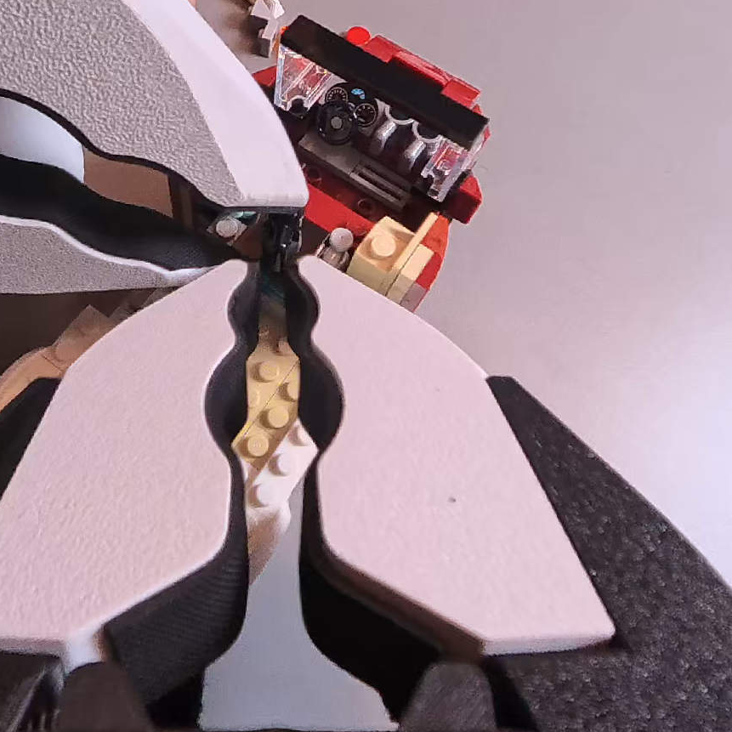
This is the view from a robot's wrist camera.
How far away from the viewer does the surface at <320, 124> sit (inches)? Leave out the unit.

6.1

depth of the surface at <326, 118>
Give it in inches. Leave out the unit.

6.1

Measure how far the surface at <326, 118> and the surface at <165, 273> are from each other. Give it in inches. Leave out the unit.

2.1

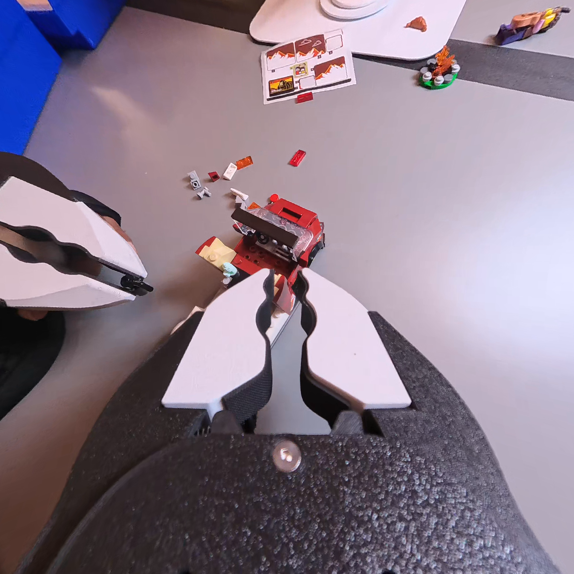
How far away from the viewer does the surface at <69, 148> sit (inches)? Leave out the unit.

11.8

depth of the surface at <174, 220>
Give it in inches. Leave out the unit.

9.5

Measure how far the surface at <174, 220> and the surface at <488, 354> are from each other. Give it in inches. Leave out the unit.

11.2

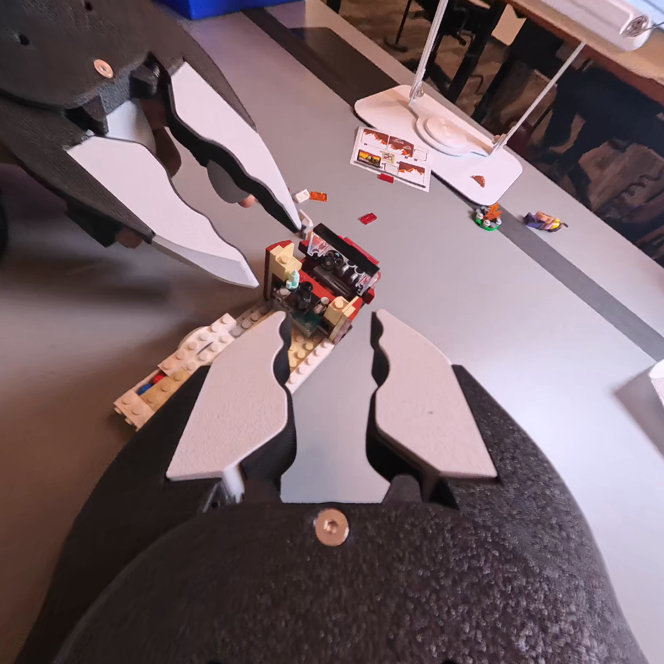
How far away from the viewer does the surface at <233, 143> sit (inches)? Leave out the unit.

5.8

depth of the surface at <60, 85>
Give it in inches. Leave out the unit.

4.2

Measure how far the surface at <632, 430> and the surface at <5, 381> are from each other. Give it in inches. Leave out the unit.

17.9

